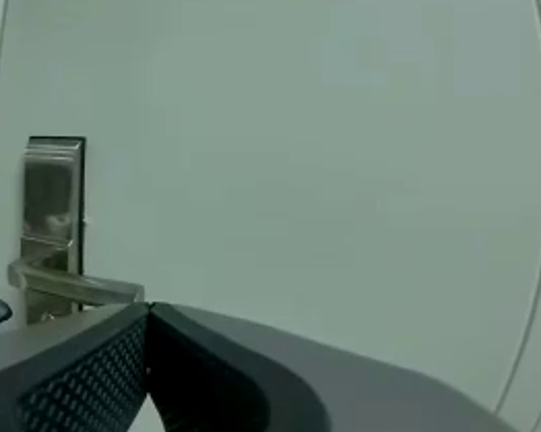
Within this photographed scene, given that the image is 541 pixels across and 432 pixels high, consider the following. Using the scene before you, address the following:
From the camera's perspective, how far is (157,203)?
25.4 centimetres

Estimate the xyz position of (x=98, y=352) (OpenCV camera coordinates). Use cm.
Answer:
(-4.4, 3.9, 7.4)

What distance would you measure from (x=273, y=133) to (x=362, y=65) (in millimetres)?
90

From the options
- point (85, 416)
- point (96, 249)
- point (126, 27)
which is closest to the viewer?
point (85, 416)

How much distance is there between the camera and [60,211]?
244mm

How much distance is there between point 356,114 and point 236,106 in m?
0.094

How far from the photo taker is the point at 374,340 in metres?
0.276

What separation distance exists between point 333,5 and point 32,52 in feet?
0.973

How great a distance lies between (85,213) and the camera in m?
0.255

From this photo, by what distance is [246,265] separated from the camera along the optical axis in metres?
0.263

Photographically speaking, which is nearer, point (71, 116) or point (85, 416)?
point (85, 416)

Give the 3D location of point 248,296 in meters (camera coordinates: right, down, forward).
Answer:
(-0.016, 0.068, 0.268)

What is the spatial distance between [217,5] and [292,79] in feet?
0.297

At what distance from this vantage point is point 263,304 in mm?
269

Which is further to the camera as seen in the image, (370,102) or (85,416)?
(370,102)

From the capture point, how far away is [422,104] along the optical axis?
0.244m

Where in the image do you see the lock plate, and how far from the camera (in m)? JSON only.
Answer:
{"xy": [52, 189], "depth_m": 0.241}

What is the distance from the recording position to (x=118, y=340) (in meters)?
0.083
